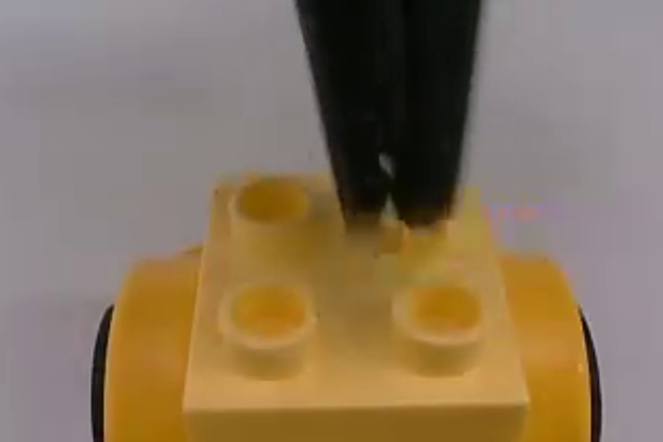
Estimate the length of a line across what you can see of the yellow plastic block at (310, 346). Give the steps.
Actual span ≈ 3.3 cm
Edges: (191, 346), (517, 346)
Span in pixels = 517 - 191 = 326 px
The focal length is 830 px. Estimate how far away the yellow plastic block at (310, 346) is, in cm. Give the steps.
Distance = focal length × actual span / span in pixels = 830 × 3.3 / 326 = 8.4 cm
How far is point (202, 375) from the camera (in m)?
0.082
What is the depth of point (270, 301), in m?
0.085
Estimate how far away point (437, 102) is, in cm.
6.8
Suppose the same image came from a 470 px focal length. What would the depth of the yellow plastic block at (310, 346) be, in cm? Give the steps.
Distance = focal length × actual span / span in pixels = 470 × 3.3 / 326 = 4.8 cm
